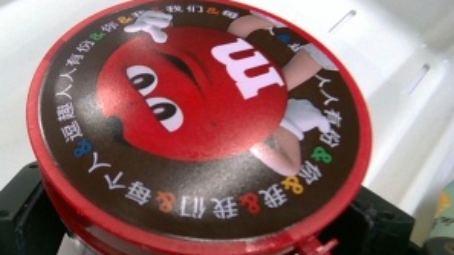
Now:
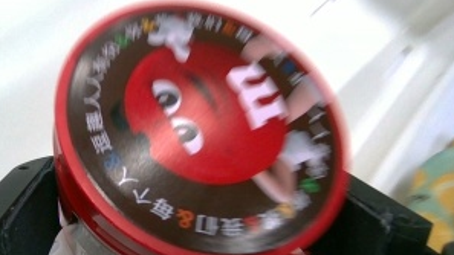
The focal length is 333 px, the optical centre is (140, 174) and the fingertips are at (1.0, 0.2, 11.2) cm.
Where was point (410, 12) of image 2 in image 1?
[429, 29]
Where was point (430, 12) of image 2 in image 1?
[450, 29]
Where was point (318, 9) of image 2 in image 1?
[337, 24]
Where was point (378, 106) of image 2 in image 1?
[401, 122]
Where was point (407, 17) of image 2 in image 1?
[426, 33]
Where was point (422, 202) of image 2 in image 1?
[449, 225]
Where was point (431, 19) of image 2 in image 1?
[451, 35]
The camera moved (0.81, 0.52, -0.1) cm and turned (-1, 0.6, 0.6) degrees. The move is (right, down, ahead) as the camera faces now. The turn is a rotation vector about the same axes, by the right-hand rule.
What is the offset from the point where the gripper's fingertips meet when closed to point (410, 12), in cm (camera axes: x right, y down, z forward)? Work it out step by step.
Match in image 1: (429, 29)
Lens distortion: small
Corrected for the turn = (429, 29) rotated by (1, -0.6, -0.6) degrees = (424, 20)
Parallax in x = 424 − 410 = 14 px
Pixels from centre = 424 − 140 = 284 px
Depth = (focal length × move right − pixels from centre × move ahead) ÷ parallax = (333 × 0.81 − 284 × (-0.1)) ÷ 14 = (269.73 − (-28.4)) ÷ 14 = 298.13 ÷ 14 = 21.3 cm
Right of the camera = (x − centre x) × depth ÷ focal length = (410 − 140) × 21.3 ÷ 333 = 17.3 cm
Down from the camera = (y − centre y) × depth ÷ focal length = (12 − 174) × 21.3 ÷ 333 = -10.4 cm
Offset = (right, down, depth) − fingertips = (17.3, -10.4, 21.3) − (1.0, 0.2, 11.2) = (16.3, -10.6, 10.1) cm
Would the fingertips close on that exact spot? no
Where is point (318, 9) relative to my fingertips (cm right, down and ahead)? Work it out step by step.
Match in image 1: (337, 24)
Lens distortion: small
Corrected for the turn = (337, 24) rotated by (1, -0.6, -0.6) degrees = (332, 16)
Parallax in x = 332 − 318 = 14 px
Pixels from centre = 332 − 140 = 192 px
Depth = (focal length × move right − pixels from centre × move ahead) ÷ parallax = (333 × 0.81 − 192 × (-0.1)) ÷ 14 = (269.73 − (-19.2)) ÷ 14 = 288.93 ÷ 14 = 20.6 cm
Right of the camera = (x − centre x) × depth ÷ focal length = (318 − 140) × 20.6 ÷ 333 = 11.0 cm
Down from the camera = (y − centre y) × depth ÷ focal length = (9 − 174) × 20.6 ÷ 333 = -10.2 cm
Offset = (right, down, depth) − fingertips = (11.0, -10.2, 20.6) − (1.0, 0.2, 11.2) = (10.0, -10.4, 9.4) cm
Would the fingertips close on that exact spot? no
